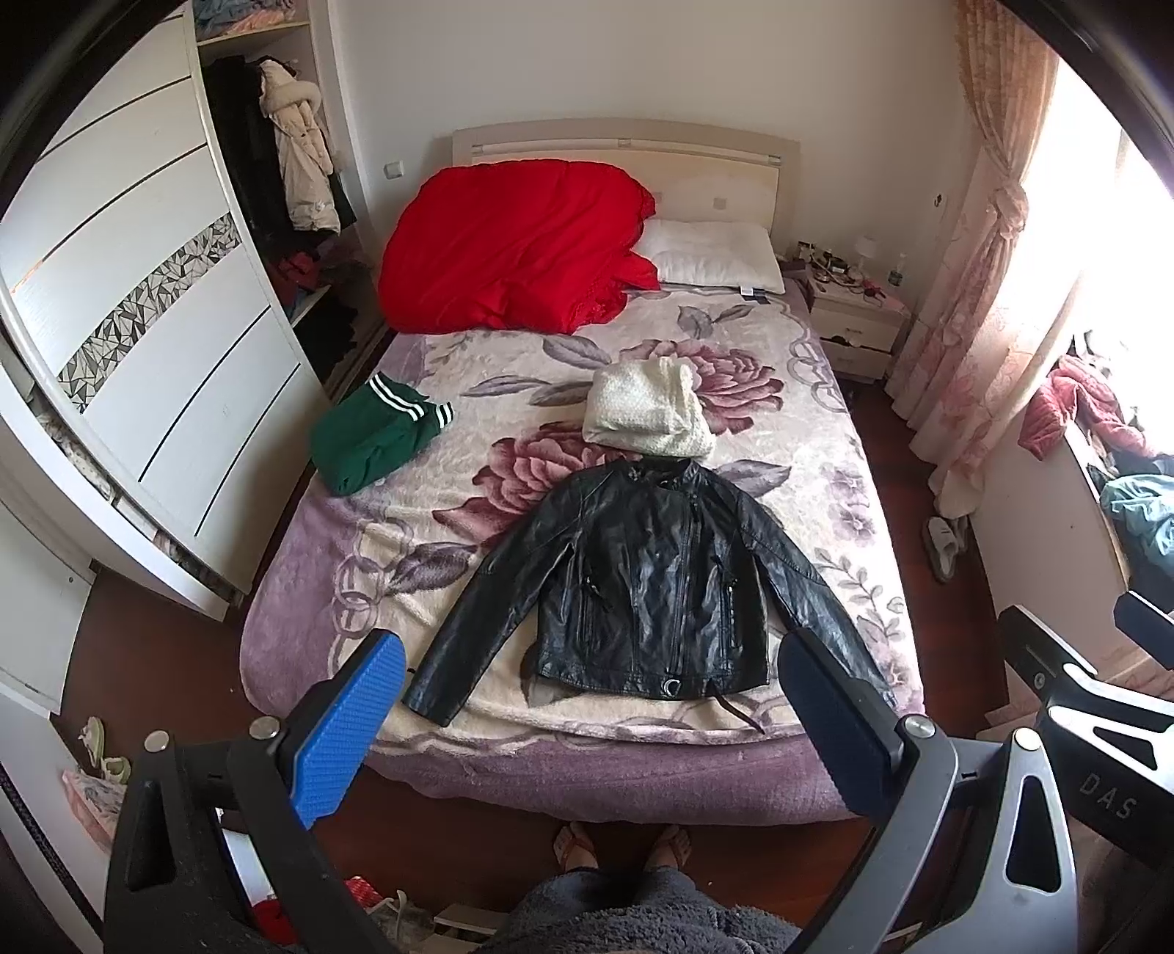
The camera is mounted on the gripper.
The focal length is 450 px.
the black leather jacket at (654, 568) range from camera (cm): 77.7
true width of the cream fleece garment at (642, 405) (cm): 24.2
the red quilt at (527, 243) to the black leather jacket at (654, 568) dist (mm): 1000
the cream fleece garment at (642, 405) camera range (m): 0.915
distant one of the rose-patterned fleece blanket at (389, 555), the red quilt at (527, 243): red quilt
